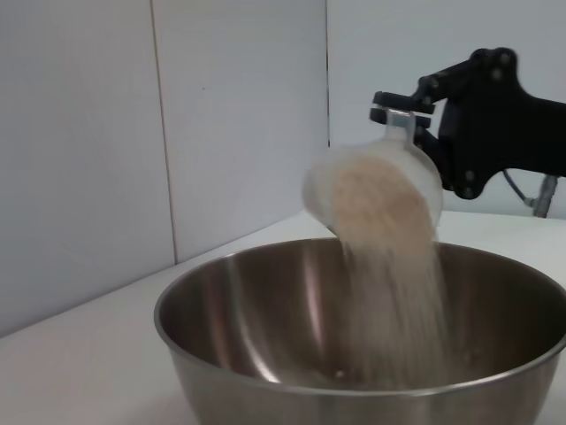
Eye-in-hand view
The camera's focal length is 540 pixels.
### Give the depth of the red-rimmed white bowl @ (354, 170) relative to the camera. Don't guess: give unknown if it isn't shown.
unknown

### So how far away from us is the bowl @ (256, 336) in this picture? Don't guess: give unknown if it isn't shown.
I'd estimate 36.9 cm.

